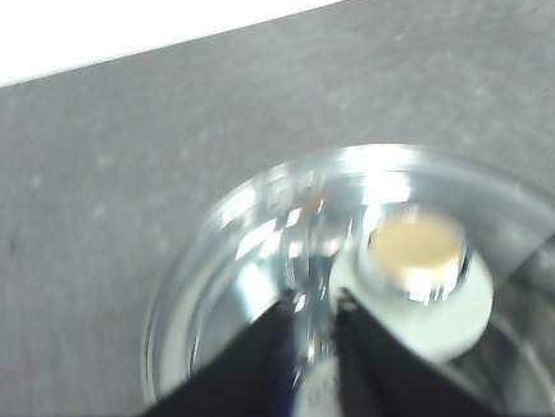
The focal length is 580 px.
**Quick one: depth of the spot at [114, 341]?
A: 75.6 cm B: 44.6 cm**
B: 44.6 cm

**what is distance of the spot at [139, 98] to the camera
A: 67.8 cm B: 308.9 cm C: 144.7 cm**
A: 67.8 cm

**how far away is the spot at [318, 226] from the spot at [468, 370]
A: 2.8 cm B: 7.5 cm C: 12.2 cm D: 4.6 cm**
C: 12.2 cm

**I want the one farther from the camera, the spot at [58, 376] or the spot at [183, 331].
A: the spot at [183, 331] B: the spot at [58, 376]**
B: the spot at [58, 376]

